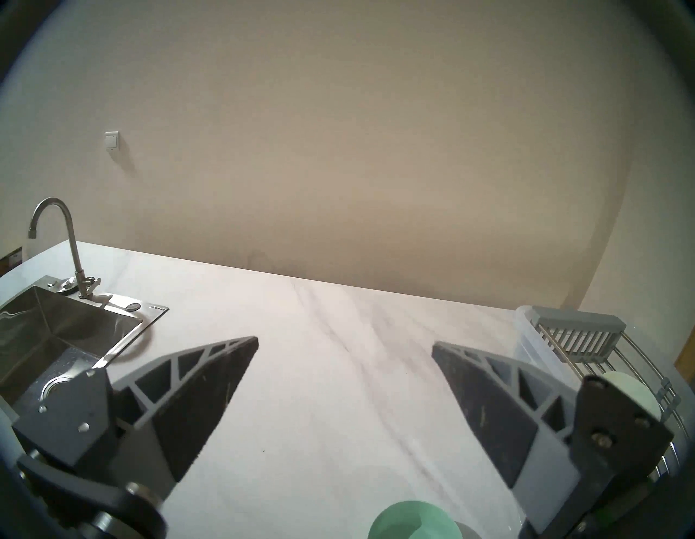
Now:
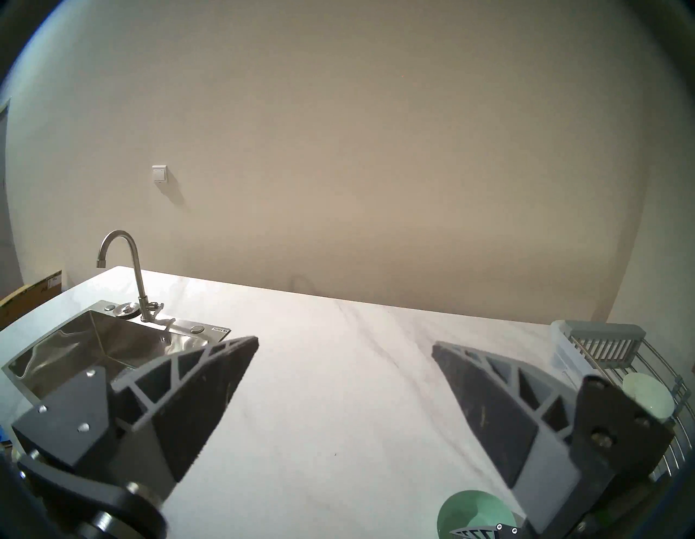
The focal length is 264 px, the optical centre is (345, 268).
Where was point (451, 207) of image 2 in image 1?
[420, 183]
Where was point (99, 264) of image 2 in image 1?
[30, 234]
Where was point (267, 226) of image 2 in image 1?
[222, 197]
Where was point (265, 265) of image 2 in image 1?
[221, 240]
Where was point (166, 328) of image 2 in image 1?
[102, 306]
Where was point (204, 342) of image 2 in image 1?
[140, 322]
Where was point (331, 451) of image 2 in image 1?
[260, 447]
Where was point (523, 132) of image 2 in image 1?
[500, 106]
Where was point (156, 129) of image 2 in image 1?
[111, 93]
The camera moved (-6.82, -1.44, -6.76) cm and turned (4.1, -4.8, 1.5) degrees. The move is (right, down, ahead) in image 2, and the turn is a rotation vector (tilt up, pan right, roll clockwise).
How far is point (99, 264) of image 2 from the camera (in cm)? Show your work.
Match in image 1: (30, 234)
Lens distortion: too large to triangulate
Depth ≈ 51.8 cm
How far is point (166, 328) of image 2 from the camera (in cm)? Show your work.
Match in image 1: (102, 306)
Lens distortion: too large to triangulate
Depth ≈ 70.1 cm
